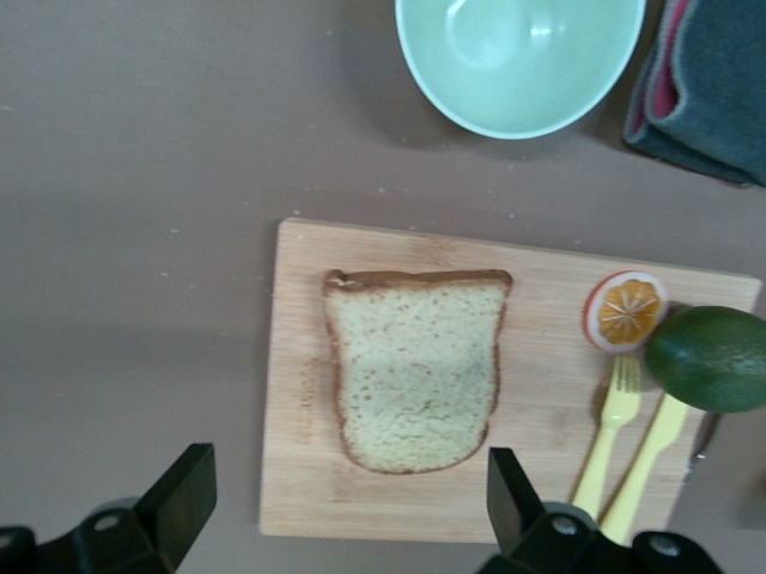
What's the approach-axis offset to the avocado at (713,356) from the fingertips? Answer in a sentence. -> For the fingertips to be even with the avocado at (713,356), the arm must advance 106mm.
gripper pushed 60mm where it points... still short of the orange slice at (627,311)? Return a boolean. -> True
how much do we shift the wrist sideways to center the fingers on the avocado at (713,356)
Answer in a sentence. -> The TCP must translate sideways to align with the avocado at (713,356), by 205mm to the right.
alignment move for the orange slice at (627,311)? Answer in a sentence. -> Relative to where the gripper currently aims, the orange slice at (627,311) lies 175mm to the right and 27mm up.
